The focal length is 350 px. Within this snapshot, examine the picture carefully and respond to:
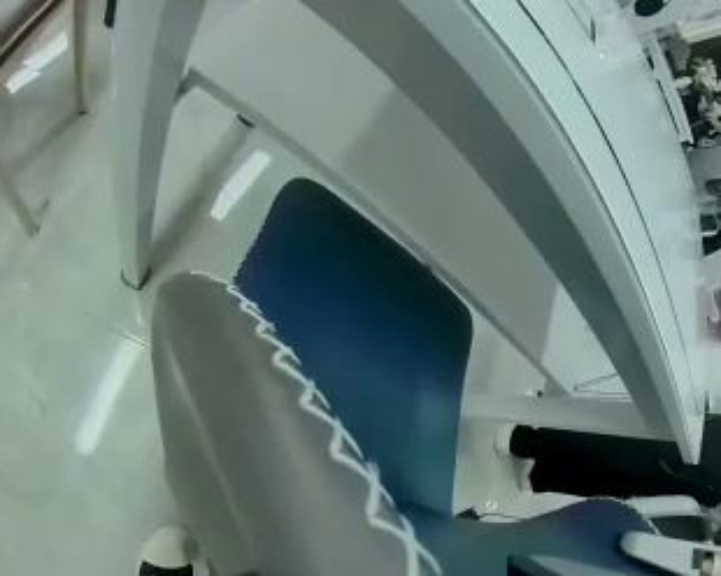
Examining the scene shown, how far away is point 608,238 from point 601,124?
6.8 cm

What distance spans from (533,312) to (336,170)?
1.101 feet

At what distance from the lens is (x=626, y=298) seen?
18.6 cm

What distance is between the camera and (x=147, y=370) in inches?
26.98

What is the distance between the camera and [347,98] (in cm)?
35.6

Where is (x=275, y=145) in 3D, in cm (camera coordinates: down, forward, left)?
(-38.9, 96.9, 22.7)

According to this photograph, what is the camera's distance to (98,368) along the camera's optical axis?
2.089ft

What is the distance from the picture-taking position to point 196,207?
0.823 m

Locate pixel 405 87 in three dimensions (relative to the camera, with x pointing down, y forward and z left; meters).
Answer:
(-0.106, 0.182, -0.021)

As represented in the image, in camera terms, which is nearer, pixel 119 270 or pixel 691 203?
pixel 691 203

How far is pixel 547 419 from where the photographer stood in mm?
524

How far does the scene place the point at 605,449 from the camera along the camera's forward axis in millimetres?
920

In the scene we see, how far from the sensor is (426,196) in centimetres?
39.0

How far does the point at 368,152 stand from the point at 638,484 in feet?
4.083

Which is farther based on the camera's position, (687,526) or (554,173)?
(687,526)

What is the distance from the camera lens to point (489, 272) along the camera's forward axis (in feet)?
1.414

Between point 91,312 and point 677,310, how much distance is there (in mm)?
930

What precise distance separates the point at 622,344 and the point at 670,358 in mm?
42

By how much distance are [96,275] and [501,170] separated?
791mm

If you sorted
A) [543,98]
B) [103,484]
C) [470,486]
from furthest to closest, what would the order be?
[470,486], [103,484], [543,98]

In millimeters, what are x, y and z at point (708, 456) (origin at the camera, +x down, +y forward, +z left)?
(408, 642, -1000)

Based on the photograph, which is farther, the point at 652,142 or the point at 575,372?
the point at 575,372

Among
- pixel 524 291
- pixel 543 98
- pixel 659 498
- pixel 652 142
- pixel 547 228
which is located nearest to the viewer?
pixel 543 98
